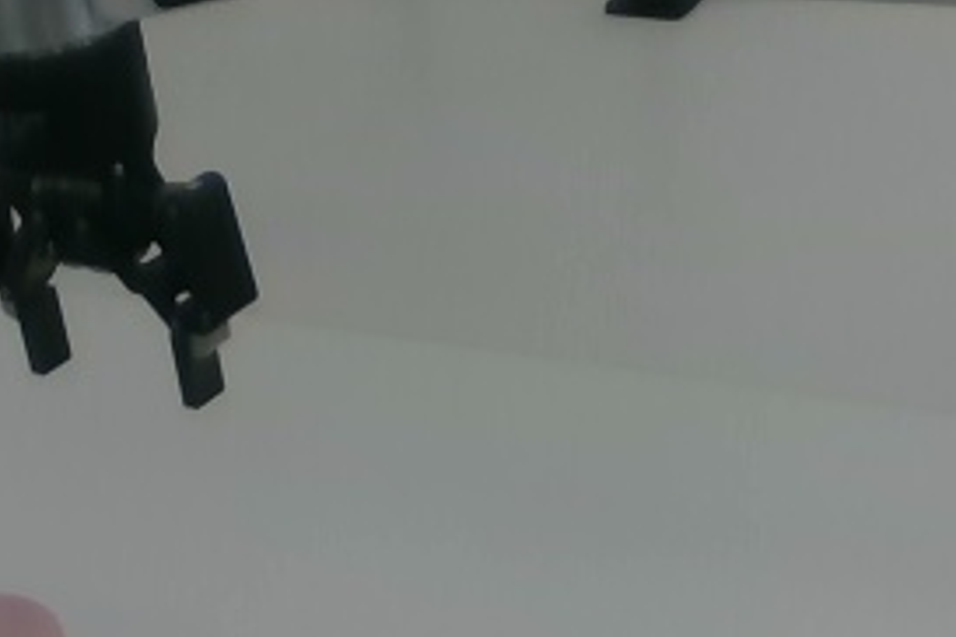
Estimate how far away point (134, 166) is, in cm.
87.2
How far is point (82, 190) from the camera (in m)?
0.887
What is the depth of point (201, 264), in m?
0.864
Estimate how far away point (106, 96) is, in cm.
85.4
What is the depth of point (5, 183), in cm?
91.5
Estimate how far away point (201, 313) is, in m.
0.876
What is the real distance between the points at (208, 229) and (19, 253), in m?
0.101
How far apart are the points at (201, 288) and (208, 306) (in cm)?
0.8
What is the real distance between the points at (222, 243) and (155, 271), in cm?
3.4
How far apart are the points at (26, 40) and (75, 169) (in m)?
0.059
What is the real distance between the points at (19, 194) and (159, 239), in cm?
6.4
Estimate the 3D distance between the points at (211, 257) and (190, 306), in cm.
2.9
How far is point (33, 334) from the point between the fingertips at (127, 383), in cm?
5.0
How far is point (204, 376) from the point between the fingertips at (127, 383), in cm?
5.7
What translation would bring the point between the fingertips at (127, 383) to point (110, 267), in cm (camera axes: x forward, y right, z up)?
-5.7, -0.2, 4.7
